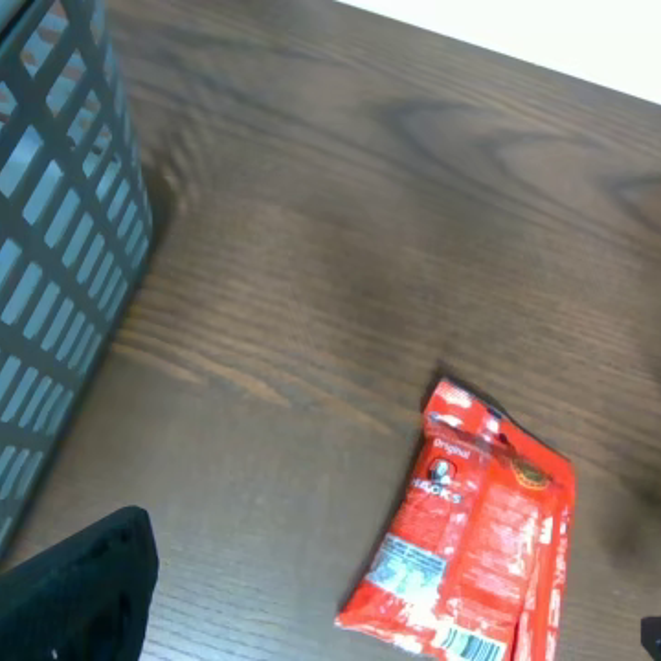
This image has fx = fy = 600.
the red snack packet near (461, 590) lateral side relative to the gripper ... right
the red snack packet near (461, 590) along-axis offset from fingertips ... 18.5 cm
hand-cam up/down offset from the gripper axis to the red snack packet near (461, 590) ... down 22.9 cm
